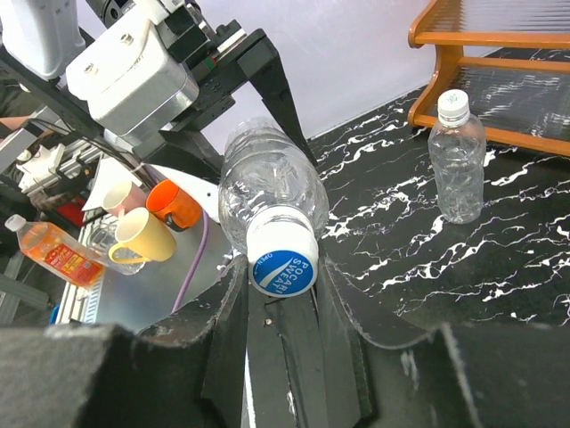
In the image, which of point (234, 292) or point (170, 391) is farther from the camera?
point (234, 292)

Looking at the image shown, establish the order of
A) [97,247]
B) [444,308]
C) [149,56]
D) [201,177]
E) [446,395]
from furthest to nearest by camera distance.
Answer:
[97,247] → [444,308] → [201,177] → [149,56] → [446,395]

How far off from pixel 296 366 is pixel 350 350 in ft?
1.552

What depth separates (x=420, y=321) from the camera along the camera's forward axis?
0.460m

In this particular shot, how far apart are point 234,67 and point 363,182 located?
46.7cm

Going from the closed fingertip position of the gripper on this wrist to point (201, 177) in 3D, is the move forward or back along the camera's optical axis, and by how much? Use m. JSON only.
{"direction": "forward", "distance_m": 0.106}

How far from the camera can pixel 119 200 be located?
2.500ft

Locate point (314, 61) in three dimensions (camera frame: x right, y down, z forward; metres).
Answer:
(0.053, -0.313, 0.699)

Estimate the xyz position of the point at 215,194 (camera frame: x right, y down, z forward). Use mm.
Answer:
(-102, -32, 492)

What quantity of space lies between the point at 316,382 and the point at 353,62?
60.0 cm

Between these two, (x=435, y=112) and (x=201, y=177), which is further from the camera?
(x=435, y=112)

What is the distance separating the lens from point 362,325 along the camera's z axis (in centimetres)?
7.7

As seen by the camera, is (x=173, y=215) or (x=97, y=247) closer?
(x=173, y=215)

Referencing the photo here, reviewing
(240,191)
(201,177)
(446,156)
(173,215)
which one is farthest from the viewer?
(173,215)

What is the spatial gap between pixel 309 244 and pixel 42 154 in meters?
1.427

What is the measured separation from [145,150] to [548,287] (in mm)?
471

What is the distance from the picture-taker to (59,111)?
40.9cm

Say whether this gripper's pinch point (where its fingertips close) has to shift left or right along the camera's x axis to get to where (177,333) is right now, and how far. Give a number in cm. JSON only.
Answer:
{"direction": "left", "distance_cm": 2.1}

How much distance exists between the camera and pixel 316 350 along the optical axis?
1.623ft

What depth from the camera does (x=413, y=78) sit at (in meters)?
0.745

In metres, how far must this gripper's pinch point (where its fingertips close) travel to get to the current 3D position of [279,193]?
0.036

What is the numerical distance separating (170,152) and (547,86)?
65.0 centimetres

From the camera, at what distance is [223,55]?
193mm

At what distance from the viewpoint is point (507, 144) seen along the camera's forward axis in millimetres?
553

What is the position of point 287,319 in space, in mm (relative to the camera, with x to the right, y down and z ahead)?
(-2, 157, 539)

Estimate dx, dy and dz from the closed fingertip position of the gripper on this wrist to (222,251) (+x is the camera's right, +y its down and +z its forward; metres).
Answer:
(-0.128, 0.045, 0.533)

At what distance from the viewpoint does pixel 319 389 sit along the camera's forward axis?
464 millimetres
